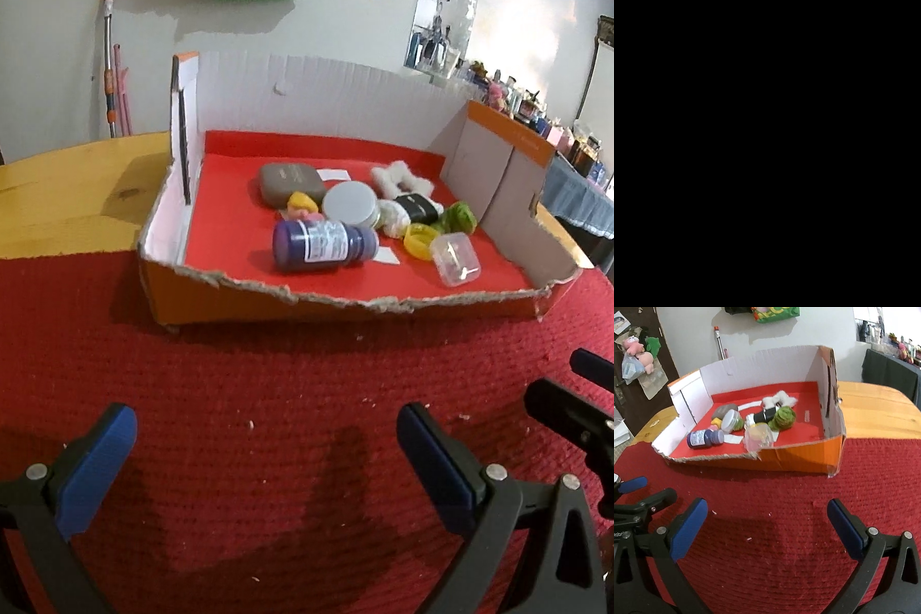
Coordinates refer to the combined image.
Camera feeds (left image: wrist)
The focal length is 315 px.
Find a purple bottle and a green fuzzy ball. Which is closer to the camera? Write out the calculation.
Purple bottle: pixel (319, 244), depth ≈ 15.5 cm
Green fuzzy ball: pixel (459, 217), depth ≈ 19.1 cm
Comparison: 15.5 < 19.1
Closer to the camera: purple bottle
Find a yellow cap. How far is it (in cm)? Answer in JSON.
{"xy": [418, 239], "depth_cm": 20.3}
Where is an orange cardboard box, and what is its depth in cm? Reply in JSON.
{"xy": [184, 298], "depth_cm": 12.3}
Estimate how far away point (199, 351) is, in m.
0.144
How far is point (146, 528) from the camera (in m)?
0.093
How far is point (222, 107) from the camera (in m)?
0.234
